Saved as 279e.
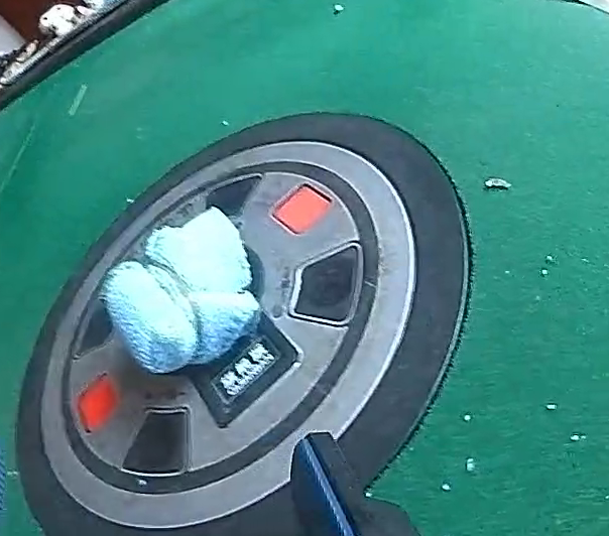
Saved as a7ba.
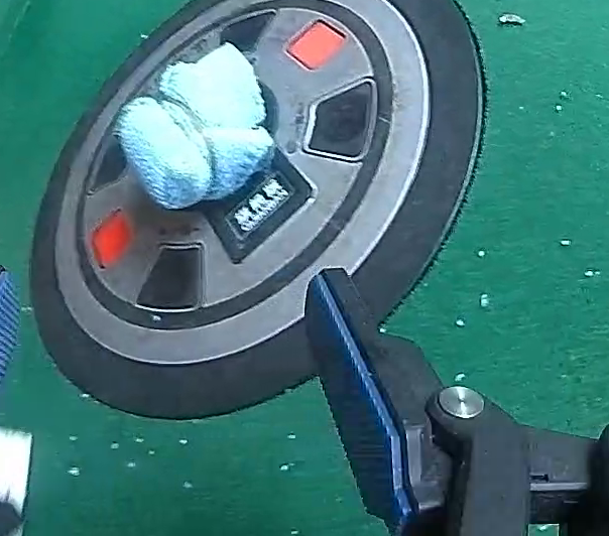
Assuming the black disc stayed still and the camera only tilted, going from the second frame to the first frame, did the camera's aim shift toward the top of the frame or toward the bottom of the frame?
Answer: Toward the top of the frame.
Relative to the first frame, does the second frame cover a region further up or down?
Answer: Down.
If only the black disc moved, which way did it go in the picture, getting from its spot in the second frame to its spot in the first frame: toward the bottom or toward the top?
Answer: Toward the bottom.
